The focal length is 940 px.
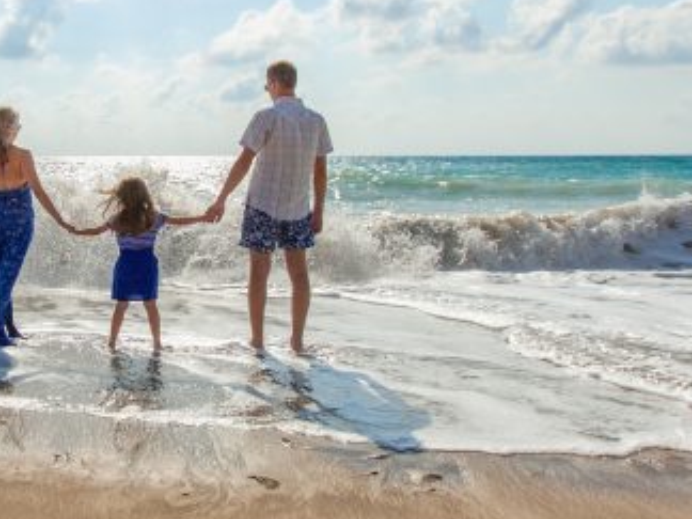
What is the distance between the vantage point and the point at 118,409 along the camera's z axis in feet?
14.5

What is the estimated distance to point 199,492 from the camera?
3.33 m

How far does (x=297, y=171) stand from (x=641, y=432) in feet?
8.07

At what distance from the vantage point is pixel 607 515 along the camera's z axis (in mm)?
3529

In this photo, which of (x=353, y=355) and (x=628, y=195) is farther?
(x=628, y=195)

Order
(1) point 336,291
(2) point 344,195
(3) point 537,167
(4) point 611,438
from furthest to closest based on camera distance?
(3) point 537,167
(2) point 344,195
(1) point 336,291
(4) point 611,438

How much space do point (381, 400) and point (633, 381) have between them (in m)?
1.64

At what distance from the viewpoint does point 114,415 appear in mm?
4290

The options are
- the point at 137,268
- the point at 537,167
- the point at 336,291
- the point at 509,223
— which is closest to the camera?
the point at 137,268

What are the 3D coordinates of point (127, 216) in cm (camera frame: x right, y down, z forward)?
(-140, -27, 585)

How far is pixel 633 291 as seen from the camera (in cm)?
1036

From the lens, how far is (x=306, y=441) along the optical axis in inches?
160

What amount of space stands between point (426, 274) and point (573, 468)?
7814 millimetres

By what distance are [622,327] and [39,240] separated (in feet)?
20.9

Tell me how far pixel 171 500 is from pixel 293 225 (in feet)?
9.87

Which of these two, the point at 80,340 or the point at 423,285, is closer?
the point at 80,340

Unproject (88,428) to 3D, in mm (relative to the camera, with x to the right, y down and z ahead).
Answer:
(-1138, 756, 4049)

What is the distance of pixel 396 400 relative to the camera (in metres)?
4.95

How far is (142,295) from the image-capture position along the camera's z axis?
19.5 ft

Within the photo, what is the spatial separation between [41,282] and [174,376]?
541 cm

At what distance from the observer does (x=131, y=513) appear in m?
3.07

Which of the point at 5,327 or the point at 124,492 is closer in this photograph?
the point at 124,492

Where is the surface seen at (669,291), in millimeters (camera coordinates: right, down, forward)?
(3169, 313, 10429)
